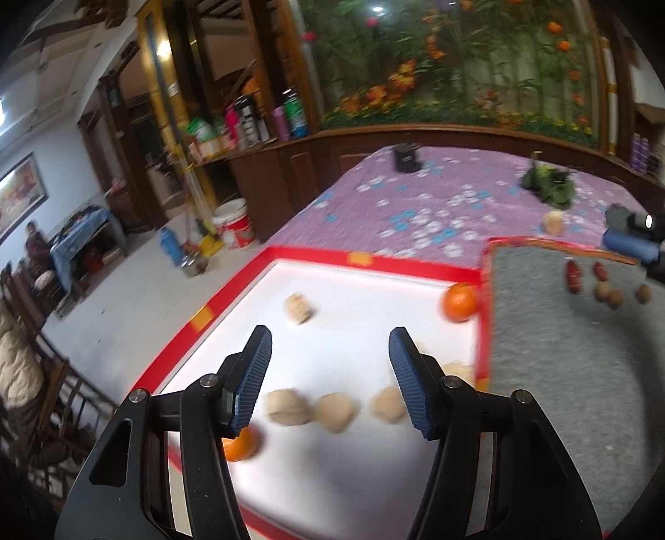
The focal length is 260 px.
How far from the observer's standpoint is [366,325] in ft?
0.76

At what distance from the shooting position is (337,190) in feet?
1.67

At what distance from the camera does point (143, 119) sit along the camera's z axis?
2.74 m

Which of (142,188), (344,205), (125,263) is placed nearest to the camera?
(344,205)

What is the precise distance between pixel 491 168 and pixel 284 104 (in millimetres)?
1282

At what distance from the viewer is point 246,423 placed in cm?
7.0

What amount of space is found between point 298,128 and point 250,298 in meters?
1.42

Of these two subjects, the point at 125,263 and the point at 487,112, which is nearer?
the point at 487,112

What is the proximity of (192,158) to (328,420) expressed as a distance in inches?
84.28

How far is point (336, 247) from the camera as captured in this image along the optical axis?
0.35m

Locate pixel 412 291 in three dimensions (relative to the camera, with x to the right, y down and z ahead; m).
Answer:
(0.085, 0.020, 0.255)

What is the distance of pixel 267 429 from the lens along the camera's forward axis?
161 mm

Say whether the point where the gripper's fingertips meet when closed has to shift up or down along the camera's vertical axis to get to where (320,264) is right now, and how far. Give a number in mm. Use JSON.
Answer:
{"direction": "up", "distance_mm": 44}

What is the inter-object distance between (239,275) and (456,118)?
1398mm

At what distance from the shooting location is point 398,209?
16.05 inches

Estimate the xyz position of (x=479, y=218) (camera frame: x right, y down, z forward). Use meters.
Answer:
(0.233, -0.083, 0.343)

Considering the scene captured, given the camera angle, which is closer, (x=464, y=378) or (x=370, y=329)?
(x=464, y=378)

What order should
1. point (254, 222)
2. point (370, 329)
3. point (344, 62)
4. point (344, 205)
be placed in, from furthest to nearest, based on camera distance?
1. point (254, 222)
2. point (344, 62)
3. point (344, 205)
4. point (370, 329)

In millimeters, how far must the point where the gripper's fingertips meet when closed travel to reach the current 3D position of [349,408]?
62

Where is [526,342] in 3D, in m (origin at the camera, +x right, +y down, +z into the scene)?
(0.175, 0.063, 0.172)

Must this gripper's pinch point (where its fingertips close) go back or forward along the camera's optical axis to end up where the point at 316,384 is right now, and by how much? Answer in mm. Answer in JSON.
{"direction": "forward", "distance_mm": 59}

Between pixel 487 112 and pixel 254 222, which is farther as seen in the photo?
pixel 254 222

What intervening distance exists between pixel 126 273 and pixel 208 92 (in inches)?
81.05

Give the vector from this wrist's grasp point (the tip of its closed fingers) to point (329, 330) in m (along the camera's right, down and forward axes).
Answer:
(0.001, 0.020, 0.103)

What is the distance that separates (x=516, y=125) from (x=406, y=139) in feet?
2.14

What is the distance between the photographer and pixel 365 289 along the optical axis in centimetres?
27.0

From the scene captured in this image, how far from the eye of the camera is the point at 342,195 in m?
0.49
